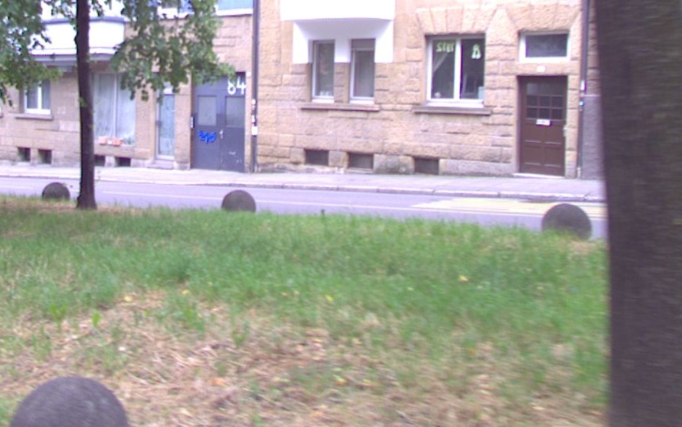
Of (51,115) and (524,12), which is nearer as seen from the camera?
(524,12)

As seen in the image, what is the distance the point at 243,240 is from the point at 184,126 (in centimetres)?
1692

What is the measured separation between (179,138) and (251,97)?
2.90 m

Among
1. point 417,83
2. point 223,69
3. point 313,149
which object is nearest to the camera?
point 223,69

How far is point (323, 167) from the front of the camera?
69.9 feet

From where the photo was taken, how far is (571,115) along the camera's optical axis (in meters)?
17.9

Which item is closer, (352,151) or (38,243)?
(38,243)

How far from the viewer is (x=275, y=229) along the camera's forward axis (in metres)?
7.95

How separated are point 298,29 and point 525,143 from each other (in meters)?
6.46

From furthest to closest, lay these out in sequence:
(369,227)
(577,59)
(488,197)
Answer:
(577,59), (488,197), (369,227)

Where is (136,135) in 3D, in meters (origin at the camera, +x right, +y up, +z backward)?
(-6.31, 2.28, -24.71)

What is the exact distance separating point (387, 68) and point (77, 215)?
37.6 feet

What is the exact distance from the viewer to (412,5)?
19503mm

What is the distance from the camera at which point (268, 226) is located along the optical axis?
890 centimetres

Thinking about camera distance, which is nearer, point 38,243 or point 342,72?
point 38,243

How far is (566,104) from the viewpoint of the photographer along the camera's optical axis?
717 inches

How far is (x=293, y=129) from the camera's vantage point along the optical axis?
21.6m

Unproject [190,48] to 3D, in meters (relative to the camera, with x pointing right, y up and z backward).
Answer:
(-1.88, 2.00, -9.99)

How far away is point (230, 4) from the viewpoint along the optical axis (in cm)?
2237

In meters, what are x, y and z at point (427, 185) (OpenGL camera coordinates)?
(1.74, 0.57, -17.51)

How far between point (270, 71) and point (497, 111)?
631 cm

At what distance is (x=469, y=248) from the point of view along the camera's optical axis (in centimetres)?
670

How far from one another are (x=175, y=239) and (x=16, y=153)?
22.7 metres
